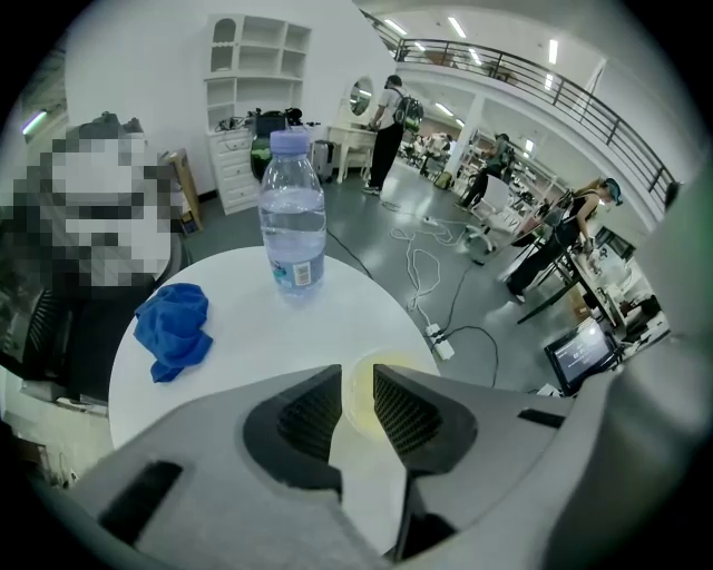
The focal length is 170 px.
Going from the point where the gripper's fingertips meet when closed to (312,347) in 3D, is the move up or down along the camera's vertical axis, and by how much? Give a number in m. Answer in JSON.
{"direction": "down", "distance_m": 0.027}

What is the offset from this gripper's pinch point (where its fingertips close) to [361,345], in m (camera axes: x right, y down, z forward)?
(-0.001, 0.028, 0.100)

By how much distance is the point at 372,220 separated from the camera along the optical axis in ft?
5.56

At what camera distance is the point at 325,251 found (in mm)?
1277

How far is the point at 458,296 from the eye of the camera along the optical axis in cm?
127.3

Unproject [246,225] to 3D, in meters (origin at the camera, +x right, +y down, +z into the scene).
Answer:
(-0.953, -0.505, 1.276)

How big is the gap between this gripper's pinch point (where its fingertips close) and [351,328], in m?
0.11

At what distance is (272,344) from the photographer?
0.616 ft

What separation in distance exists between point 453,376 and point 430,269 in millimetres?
877

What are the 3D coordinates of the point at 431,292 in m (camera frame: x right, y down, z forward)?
(0.584, 0.070, 1.238)

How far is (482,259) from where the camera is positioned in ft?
5.73

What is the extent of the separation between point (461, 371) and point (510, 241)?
202.0 cm

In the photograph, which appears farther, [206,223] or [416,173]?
[416,173]

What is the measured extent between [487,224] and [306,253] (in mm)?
2351

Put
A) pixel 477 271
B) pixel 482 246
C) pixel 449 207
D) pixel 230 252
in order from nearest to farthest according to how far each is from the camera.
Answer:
pixel 230 252, pixel 477 271, pixel 482 246, pixel 449 207

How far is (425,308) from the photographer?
1.13 meters

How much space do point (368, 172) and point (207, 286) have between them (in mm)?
2979

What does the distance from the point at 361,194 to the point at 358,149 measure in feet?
2.42

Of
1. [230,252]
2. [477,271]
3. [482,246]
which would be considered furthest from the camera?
[482,246]

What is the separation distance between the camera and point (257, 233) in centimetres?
124.4

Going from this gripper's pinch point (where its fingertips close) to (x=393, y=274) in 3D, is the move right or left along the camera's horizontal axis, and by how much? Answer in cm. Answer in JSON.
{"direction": "right", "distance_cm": 28.1}

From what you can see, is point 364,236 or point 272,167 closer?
point 272,167

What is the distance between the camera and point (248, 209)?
1418 mm

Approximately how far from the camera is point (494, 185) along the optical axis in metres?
1.60

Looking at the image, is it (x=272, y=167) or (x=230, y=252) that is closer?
(x=272, y=167)

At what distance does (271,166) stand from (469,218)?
11.149ft

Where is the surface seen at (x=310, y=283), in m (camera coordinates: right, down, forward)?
(-0.057, 0.000, 0.204)
